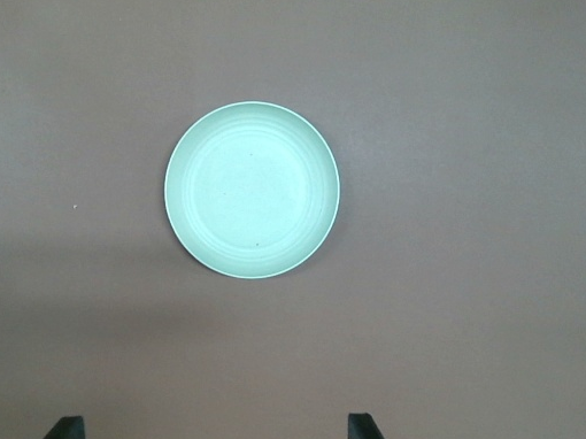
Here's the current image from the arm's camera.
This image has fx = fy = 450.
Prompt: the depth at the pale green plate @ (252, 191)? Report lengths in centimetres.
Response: roughly 59.1 cm

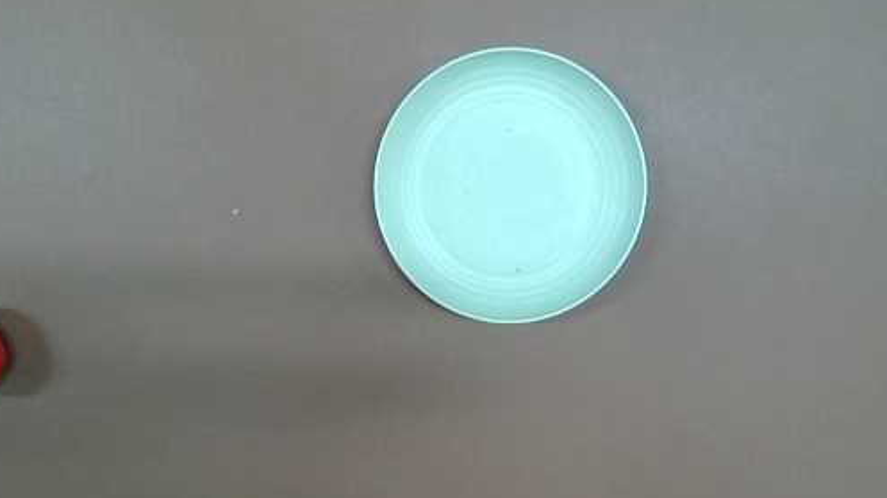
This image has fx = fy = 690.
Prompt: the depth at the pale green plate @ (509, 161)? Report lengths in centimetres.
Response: roughly 58.6 cm

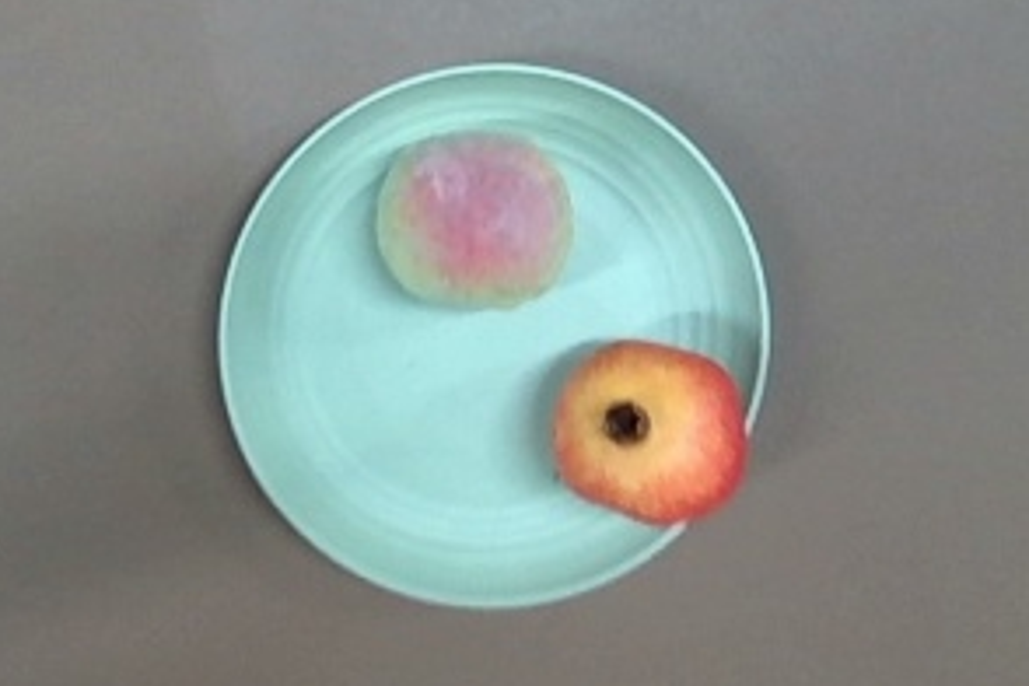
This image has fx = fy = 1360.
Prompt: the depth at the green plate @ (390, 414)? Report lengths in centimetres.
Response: roughly 58.0 cm

